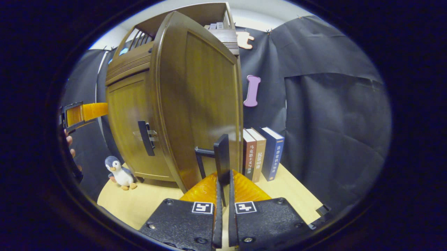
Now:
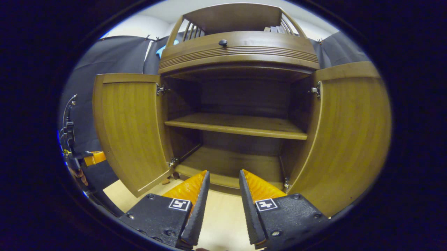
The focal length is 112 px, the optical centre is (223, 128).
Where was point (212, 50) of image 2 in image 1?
[144, 57]
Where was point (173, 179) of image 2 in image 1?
[139, 182]
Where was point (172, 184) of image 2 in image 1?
[139, 188]
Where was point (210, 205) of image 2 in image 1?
hidden
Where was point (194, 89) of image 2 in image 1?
hidden
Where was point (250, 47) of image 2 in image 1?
hidden
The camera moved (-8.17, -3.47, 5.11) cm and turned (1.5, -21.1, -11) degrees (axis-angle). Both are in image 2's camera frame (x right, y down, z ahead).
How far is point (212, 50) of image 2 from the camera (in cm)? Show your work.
Match in image 1: (144, 57)
Lens distortion: too large to triangulate
Estimated depth ≈ 25.8 cm
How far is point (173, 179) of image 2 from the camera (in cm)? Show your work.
Match in image 1: (139, 182)
Lens distortion: too large to triangulate
Estimated depth ≈ 53.4 cm
